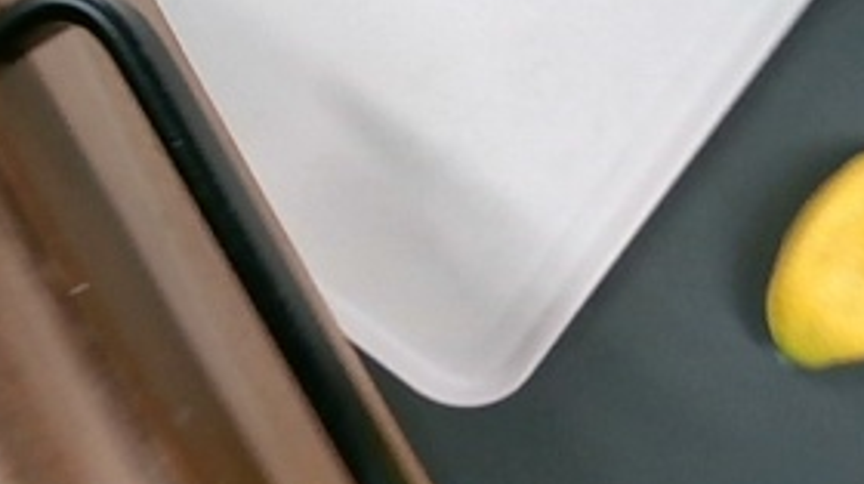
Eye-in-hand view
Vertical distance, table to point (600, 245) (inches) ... 0.0
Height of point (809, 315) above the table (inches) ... 1.5
